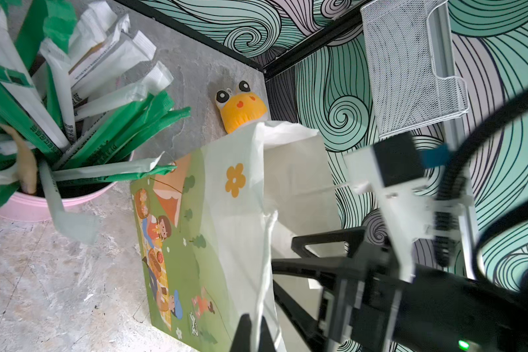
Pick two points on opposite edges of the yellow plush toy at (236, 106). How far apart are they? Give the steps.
Actual size ≈ 9.5 cm
Endpoints: (220, 112), (260, 98)
Size in pixels = √((260 - 220)² + (112 - 98)²) = 42 px
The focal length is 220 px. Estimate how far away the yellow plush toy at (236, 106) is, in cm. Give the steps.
Distance = focal length × actual size / size in pixels = 220 × 9.5 / 42 = 49.8 cm
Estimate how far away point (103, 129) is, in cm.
17.7
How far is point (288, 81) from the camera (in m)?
0.71
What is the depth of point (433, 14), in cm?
43.7
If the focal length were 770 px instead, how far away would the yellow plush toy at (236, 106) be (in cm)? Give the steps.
Distance = focal length × actual size / size in pixels = 770 × 9.5 / 42 = 174.2 cm
